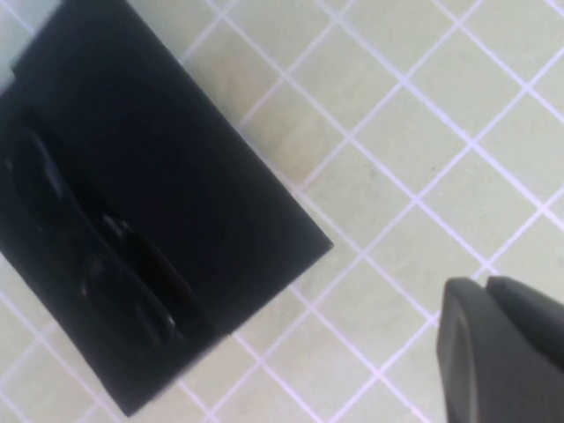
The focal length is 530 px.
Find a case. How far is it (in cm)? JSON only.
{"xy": [204, 176], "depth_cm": 24.5}
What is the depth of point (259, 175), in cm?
24.1
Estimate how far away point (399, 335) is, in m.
0.28
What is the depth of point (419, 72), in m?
0.29
